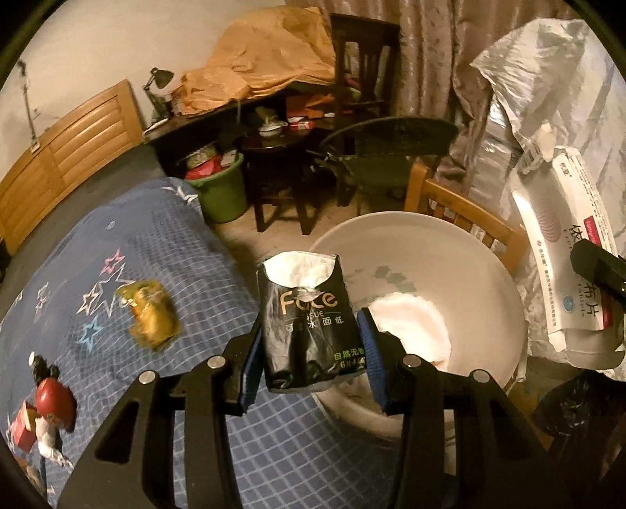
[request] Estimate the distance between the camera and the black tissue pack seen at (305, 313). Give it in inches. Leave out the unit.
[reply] 4.0
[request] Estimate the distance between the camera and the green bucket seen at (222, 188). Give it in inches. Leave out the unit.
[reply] 43.8
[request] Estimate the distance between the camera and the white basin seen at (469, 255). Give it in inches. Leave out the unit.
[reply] 10.3
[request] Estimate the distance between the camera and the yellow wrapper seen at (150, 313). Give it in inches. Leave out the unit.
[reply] 8.4
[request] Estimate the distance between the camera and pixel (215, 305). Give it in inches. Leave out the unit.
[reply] 10.3
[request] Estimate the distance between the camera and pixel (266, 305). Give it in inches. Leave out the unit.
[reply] 4.1
